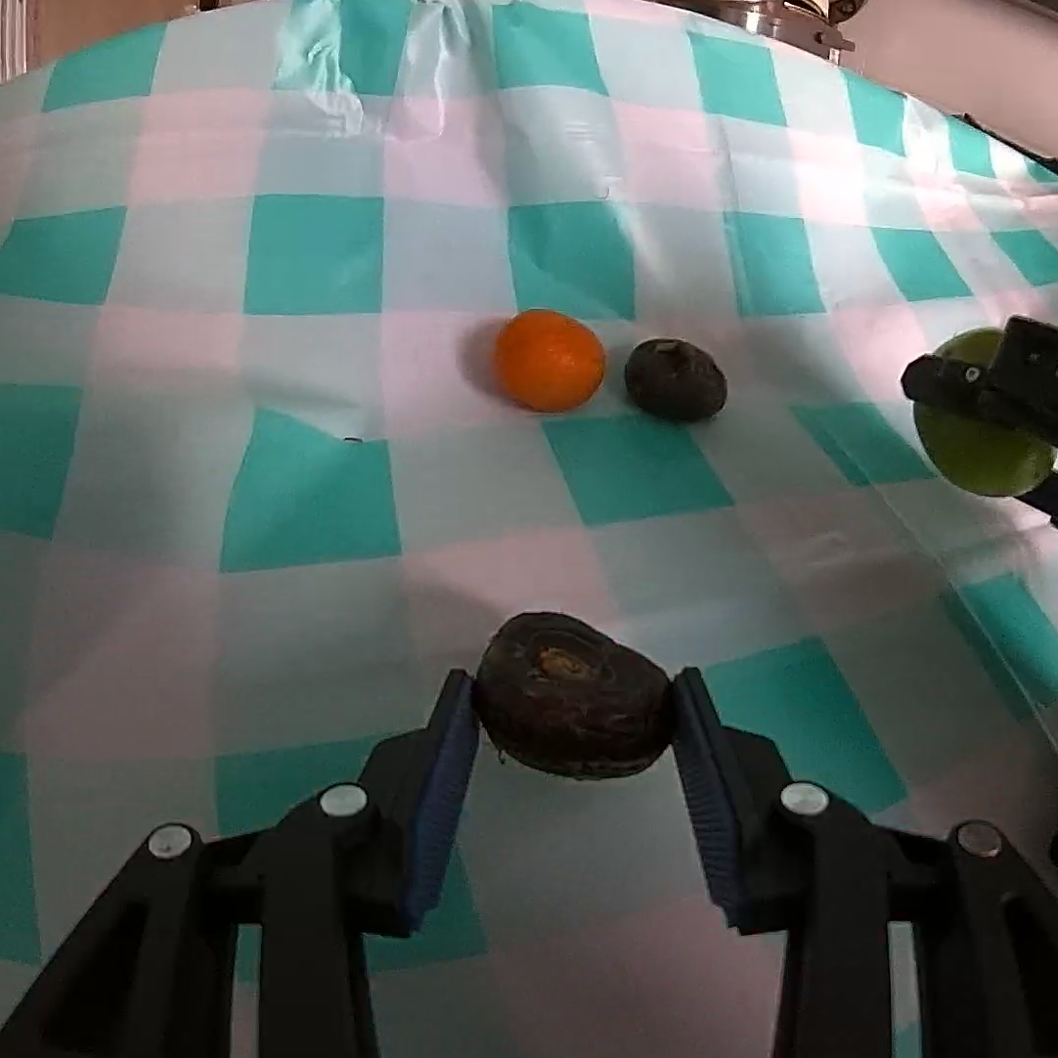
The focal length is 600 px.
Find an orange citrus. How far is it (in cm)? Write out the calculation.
Location: (550, 361)
Edges: (496, 340), (600, 384)
Apparent span = sqrt((600 - 496)**2 + (384 - 340)**2) = 113 px
True span ~ 4.1 cm
Distance = focal length * true span / apparent span = 600 * 4.1 / 113 = 21.8 cm
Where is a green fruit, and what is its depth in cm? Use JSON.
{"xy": [984, 458], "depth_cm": 17.3}
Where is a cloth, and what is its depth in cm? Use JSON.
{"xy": [169, 489], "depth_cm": 14.0}
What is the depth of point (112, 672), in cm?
11.9
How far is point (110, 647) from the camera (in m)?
0.121
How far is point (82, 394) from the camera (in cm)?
11.8
